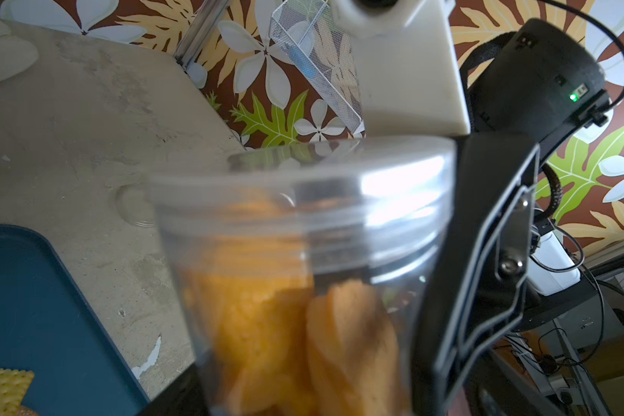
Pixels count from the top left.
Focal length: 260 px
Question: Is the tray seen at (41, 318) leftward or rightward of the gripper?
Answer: With the gripper as reference, the tray seen at (41, 318) sits to the left.

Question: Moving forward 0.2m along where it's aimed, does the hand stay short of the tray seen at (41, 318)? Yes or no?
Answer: no

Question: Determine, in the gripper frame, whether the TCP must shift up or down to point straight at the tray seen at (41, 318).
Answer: To aim directly at the tray seen at (41, 318), the end effector must shift, in its own frame, down.

